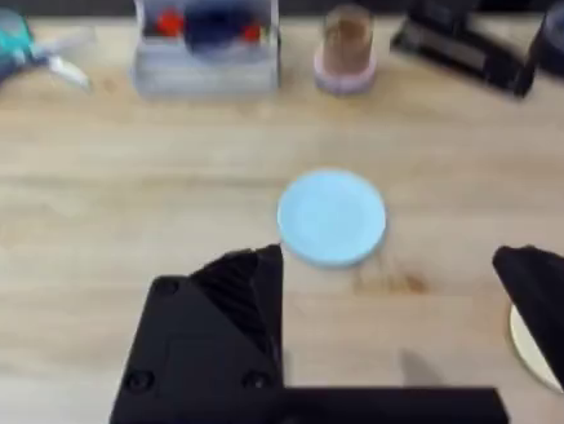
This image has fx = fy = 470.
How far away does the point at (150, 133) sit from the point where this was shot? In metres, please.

0.577 metres

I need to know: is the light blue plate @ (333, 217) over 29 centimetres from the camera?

Yes

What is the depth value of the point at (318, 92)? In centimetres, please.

60.2 centimetres

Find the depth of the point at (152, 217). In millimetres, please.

516 millimetres

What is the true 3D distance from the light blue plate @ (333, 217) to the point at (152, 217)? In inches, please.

7.8 inches

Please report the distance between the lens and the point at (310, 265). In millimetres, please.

482 millimetres

